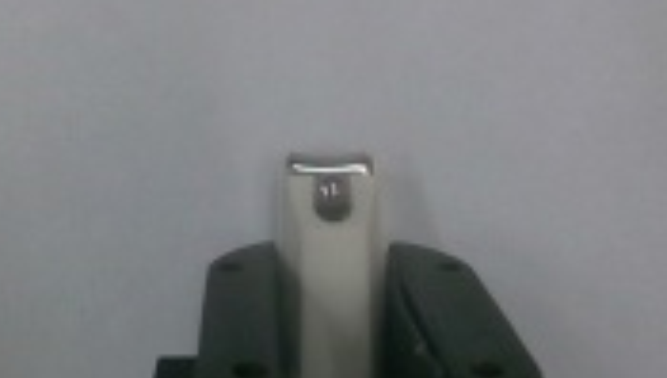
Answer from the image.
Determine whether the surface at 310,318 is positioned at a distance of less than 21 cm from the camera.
yes
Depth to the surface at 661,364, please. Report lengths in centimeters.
about 11.3 cm
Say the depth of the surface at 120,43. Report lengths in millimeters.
about 117 mm
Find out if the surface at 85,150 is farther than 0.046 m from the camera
yes
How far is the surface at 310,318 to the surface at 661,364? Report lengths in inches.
about 2.2 in
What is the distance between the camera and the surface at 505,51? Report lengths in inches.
about 4.7 in
